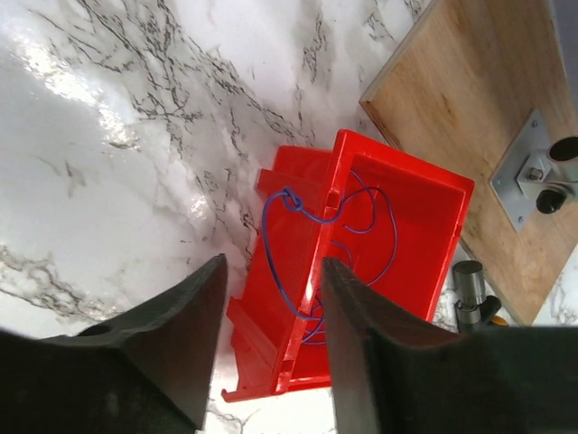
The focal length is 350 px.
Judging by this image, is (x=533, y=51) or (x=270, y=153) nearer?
(x=270, y=153)

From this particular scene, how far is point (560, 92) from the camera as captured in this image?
389mm

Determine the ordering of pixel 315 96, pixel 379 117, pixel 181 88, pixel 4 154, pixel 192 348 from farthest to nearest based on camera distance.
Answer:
pixel 379 117 → pixel 315 96 → pixel 181 88 → pixel 4 154 → pixel 192 348

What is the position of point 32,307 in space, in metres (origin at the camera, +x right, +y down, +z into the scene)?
(-0.138, 0.046, 0.186)

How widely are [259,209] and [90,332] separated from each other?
0.576 ft

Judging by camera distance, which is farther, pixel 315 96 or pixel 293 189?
pixel 315 96

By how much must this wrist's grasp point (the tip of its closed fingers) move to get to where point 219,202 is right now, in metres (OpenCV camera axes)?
(-0.040, -0.031, 0.078)

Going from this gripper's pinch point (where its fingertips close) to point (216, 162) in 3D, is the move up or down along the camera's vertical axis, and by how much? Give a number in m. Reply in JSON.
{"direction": "up", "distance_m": 0.055}

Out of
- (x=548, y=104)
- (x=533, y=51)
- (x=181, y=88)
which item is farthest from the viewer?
(x=548, y=104)

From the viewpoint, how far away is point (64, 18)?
166 mm

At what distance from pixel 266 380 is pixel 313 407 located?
0.518 ft

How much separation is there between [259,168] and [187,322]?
159 mm

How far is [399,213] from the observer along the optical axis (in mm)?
270

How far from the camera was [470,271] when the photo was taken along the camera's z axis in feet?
1.189

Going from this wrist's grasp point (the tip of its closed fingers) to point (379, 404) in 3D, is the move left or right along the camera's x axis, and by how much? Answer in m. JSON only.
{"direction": "right", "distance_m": 0.023}

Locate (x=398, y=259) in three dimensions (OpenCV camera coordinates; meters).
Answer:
(0.080, 0.029, 0.263)

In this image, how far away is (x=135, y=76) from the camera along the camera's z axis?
18.6 centimetres

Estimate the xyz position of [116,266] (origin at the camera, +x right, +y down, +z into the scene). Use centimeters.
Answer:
(-10.1, 2.6, 20.3)

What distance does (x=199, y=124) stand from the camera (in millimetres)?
209

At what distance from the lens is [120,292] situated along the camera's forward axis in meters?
0.208

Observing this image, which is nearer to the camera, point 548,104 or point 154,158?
point 154,158

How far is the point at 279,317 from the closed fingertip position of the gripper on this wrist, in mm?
55

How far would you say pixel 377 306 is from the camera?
9.0 centimetres

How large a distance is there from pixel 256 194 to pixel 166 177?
5.9 cm

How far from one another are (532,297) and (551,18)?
33.6cm

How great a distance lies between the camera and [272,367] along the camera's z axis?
0.601 feet

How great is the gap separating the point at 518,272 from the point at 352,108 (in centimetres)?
33.0
